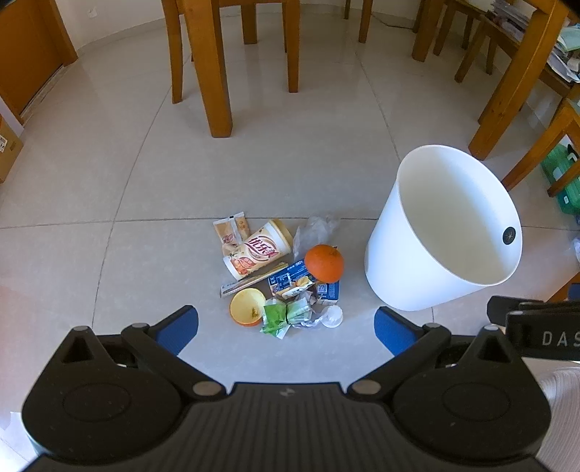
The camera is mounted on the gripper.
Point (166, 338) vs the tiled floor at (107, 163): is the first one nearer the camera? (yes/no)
yes

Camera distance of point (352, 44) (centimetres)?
about 99.8cm

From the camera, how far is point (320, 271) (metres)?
about 0.454m

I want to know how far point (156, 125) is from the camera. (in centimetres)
about 69.3cm

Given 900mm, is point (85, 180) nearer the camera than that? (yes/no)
yes

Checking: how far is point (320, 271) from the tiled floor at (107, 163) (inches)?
about 25.8in

